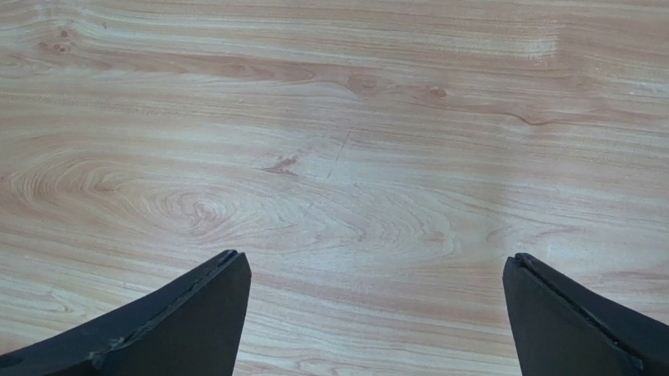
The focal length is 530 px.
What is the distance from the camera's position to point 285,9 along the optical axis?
0.352 m

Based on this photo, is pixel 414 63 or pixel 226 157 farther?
pixel 226 157

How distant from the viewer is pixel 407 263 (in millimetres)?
329

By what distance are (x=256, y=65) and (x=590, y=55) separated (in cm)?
21.1

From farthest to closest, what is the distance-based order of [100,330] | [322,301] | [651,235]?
[322,301], [651,235], [100,330]

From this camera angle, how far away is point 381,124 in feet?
1.100

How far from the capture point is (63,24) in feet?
1.306

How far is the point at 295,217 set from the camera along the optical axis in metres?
0.349

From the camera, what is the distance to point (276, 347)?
0.352m

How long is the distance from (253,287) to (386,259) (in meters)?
0.093

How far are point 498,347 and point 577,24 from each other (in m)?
0.201

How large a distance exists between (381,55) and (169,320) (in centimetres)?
26.7

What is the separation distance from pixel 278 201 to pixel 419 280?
0.347 feet

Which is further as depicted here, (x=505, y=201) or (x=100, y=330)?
(x=505, y=201)

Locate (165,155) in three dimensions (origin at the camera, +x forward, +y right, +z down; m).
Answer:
(0.375, -0.116, -0.022)

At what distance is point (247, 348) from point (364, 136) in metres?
0.162

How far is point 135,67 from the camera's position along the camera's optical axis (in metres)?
0.382

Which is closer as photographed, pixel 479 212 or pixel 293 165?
pixel 479 212

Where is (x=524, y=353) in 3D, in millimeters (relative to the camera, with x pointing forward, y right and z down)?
(124, 47, 41)

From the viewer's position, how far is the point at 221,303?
0.422ft

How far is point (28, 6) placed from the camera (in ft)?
1.333

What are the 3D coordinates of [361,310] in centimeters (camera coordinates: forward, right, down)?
(33.7, 1.8, 7.9)

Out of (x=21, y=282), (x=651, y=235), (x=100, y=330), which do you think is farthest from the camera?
(x=21, y=282)
